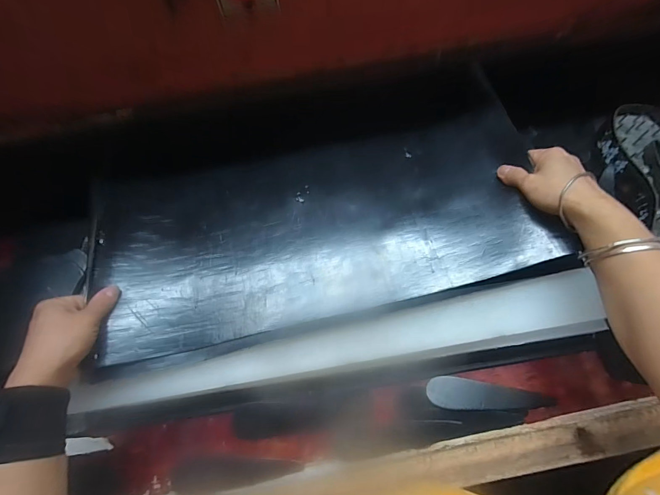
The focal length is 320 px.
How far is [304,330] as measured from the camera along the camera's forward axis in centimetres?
35.5

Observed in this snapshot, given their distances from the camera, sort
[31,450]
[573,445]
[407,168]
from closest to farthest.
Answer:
[31,450]
[573,445]
[407,168]

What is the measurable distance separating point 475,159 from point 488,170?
0.025 meters

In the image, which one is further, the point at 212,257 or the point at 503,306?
the point at 212,257

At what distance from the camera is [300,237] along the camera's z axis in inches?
15.63

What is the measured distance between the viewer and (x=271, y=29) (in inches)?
13.77

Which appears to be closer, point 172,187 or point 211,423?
point 211,423

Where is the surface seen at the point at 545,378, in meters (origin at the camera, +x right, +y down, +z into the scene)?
(0.246, 0.149, 0.368)

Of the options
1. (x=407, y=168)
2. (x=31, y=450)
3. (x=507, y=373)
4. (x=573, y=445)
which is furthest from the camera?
(x=407, y=168)

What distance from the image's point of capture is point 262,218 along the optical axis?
41.6 centimetres

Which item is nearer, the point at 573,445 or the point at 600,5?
the point at 573,445

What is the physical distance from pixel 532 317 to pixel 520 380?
0.079 metres

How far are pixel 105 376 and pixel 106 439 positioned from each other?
0.311 feet

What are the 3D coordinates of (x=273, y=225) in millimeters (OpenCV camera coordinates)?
(-72, -27, 409)

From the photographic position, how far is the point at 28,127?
1.259 ft

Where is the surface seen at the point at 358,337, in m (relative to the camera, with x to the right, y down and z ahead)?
(0.032, 0.099, 0.354)

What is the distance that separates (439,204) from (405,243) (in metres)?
0.070

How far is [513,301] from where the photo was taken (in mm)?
354

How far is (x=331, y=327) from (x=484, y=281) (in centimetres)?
17.7

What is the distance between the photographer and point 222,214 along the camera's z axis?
424 millimetres

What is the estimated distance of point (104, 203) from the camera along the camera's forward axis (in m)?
0.411

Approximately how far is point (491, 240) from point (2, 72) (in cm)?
56.0

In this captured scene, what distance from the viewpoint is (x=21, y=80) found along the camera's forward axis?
343mm
